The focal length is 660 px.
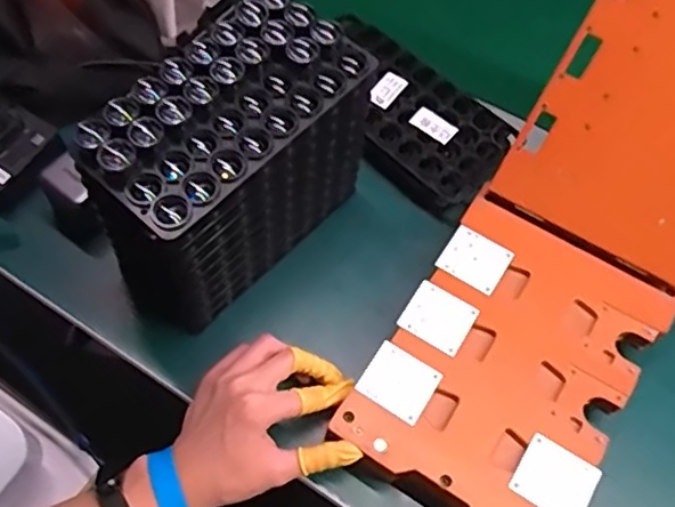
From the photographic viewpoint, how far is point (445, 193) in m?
0.570

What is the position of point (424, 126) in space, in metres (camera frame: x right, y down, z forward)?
(0.074, -0.110, 0.589)

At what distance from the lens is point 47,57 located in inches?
22.83

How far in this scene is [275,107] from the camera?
441mm

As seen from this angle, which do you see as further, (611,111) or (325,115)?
(611,111)

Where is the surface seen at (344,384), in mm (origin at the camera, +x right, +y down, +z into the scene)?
(5, 95, 481)

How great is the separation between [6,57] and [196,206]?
0.295 metres

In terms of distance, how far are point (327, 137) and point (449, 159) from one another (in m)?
0.145

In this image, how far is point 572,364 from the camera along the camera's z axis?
19.56 inches

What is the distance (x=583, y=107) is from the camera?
0.514 metres

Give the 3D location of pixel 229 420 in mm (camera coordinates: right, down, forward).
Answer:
(-73, 113, 441)

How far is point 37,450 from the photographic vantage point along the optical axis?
61.2 cm

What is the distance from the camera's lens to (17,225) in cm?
53.3

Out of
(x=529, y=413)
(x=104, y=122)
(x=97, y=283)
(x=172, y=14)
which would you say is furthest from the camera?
(x=172, y=14)

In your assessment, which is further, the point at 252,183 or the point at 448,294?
the point at 448,294

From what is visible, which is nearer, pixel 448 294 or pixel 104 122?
pixel 104 122

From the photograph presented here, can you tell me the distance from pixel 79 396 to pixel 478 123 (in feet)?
2.045

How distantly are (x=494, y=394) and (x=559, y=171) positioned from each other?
0.179 metres

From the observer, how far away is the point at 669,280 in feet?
1.722

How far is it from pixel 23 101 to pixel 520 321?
47.0cm

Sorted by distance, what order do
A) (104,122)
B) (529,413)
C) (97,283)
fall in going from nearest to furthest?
(104,122) → (529,413) → (97,283)

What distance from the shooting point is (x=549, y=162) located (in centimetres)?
53.1
